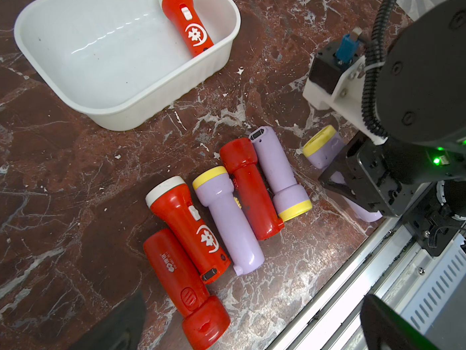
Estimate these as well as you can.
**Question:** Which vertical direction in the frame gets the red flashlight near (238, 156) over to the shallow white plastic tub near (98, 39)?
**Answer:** up

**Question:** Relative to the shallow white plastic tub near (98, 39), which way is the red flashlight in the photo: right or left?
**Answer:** right

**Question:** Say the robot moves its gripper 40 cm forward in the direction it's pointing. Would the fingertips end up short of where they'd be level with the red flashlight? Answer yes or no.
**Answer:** No

